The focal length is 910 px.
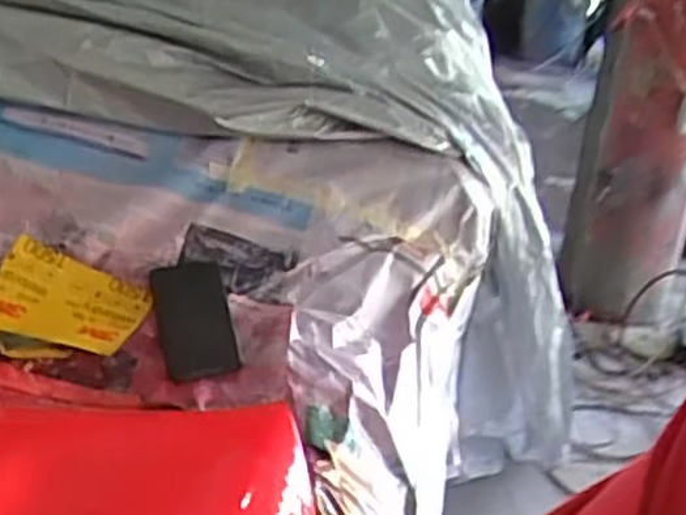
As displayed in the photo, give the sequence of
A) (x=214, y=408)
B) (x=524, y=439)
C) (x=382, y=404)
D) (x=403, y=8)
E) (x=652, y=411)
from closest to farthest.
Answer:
(x=214, y=408) < (x=382, y=404) < (x=403, y=8) < (x=524, y=439) < (x=652, y=411)

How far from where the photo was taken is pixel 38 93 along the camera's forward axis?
953 millimetres

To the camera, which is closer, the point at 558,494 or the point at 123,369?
the point at 123,369

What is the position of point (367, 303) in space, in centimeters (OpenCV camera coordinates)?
(2.6, 4.8, 94.8)

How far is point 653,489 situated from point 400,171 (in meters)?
0.706

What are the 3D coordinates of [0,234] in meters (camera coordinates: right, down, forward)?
(-0.328, -0.022, 0.860)

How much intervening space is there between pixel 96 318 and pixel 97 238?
0.309 feet

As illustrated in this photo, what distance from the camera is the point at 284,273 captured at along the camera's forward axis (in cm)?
92.1

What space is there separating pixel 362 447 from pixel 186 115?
0.400 meters

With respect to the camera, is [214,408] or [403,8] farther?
[403,8]

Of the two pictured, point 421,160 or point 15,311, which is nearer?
point 15,311

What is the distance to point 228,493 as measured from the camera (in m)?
0.696

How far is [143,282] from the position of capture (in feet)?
2.849

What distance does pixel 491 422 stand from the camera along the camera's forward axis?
5.604 ft

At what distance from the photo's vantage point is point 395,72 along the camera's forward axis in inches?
44.83

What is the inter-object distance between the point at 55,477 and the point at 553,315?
0.838 m

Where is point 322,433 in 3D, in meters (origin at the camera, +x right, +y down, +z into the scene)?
(-0.018, 0.151, 0.780)

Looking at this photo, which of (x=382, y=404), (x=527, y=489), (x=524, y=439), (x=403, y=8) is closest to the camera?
(x=382, y=404)

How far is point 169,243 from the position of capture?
0.897 m

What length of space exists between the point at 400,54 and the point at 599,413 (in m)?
1.826

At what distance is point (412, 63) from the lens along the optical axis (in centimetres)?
115.8

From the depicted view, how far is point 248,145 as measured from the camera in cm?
99.8

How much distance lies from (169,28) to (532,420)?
3.050ft
